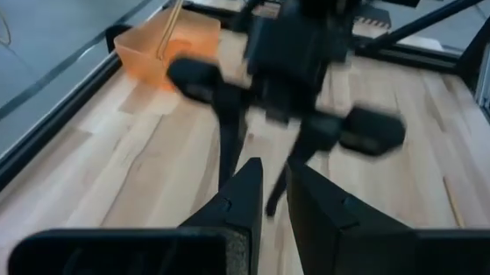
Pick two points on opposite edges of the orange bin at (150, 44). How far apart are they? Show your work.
True size: about 20.6 cm
Edge pixels: (128, 73), (217, 21)
Apparent size = sqrt((217 - 128)^2 + (73 - 21)^2) = 103 px
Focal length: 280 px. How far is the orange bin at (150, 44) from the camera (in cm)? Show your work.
Distance from the camera = focal length * true size / apparent size = 280 * 20.6 / 103 = 56.0 cm
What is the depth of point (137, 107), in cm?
47.2
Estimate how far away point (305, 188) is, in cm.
7.9
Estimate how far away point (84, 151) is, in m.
0.397
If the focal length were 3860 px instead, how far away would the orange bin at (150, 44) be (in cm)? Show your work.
Distance from the camera = focal length * true size / apparent size = 3860 * 20.6 / 103 = 772.0 cm
